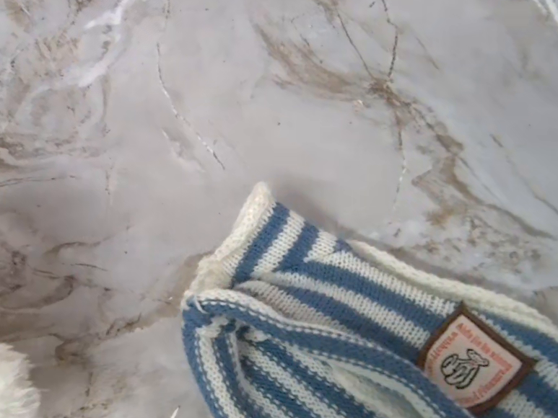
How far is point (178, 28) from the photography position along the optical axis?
0.313 meters

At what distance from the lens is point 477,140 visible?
0.260 meters

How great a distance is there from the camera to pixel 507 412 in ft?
0.641

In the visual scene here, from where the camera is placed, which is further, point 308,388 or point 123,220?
point 123,220

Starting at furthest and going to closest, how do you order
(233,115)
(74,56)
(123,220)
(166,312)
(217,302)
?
(74,56)
(233,115)
(123,220)
(166,312)
(217,302)

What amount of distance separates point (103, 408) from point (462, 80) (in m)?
0.235

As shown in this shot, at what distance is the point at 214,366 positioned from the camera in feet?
0.653

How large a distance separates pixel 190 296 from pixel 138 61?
0.172m

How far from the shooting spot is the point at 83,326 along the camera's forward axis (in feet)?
0.750

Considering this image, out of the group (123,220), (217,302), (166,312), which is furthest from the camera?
(123,220)

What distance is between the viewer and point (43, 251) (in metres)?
0.249

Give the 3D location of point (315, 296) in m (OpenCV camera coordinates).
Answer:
(0.014, 0.036, 0.209)

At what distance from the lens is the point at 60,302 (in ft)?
0.772

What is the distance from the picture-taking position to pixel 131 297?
0.769 feet

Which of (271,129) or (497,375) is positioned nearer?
(497,375)

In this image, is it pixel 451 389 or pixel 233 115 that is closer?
pixel 451 389

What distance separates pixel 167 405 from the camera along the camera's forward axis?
0.210 metres

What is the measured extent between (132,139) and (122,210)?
1.70 inches

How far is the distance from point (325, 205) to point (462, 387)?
3.82 inches

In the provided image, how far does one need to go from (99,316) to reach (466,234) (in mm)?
177

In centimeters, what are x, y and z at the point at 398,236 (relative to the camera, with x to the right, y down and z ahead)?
(5.3, 1.3, 24.2)

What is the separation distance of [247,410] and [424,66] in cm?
19.0

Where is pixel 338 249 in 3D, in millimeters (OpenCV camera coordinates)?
(24, 18, 223)
